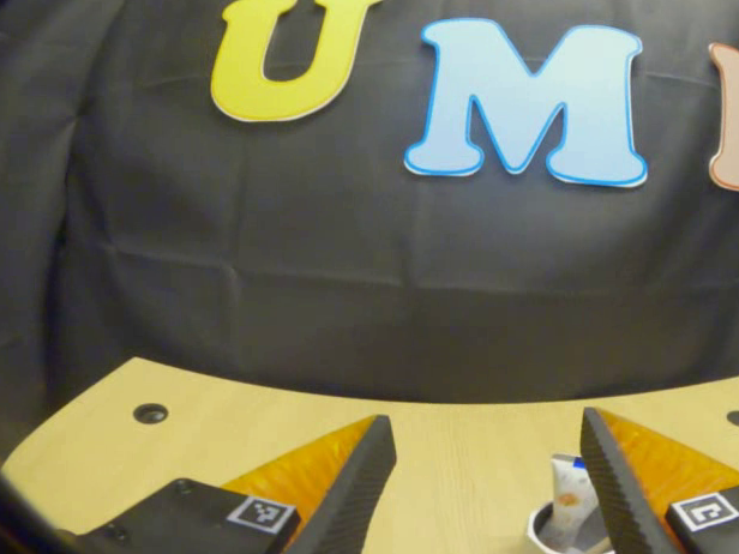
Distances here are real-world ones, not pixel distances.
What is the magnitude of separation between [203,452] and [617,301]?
74.4 centimetres

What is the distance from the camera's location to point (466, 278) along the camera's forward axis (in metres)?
0.644

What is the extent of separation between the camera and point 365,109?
638 mm

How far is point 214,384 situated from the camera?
63.6 cm

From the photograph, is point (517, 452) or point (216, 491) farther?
point (517, 452)

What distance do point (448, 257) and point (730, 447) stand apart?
589mm

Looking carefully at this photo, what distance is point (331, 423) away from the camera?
0.544 meters

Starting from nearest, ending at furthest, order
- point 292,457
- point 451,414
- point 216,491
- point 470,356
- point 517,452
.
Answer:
point 216,491, point 292,457, point 517,452, point 451,414, point 470,356

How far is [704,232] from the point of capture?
0.538m

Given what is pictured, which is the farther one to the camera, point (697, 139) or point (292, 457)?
point (697, 139)

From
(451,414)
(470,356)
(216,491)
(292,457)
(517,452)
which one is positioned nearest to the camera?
(216,491)

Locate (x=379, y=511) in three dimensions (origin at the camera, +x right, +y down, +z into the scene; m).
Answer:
(-0.014, 0.299, 0.364)

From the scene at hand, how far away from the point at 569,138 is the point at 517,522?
0.668 meters

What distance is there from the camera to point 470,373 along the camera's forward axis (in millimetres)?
670

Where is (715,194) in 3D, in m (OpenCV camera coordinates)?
(0.677, -0.184, 0.518)

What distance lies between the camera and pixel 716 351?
0.572 m

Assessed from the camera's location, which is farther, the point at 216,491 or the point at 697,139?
the point at 697,139

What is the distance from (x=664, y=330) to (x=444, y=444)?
0.507 metres

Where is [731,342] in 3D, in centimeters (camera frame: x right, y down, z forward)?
(77.8, 19.4, 56.1)

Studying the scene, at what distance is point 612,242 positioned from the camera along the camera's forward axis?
0.582m

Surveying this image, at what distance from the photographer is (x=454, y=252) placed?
2.102ft

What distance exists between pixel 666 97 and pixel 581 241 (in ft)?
1.284

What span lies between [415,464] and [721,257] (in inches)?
29.03
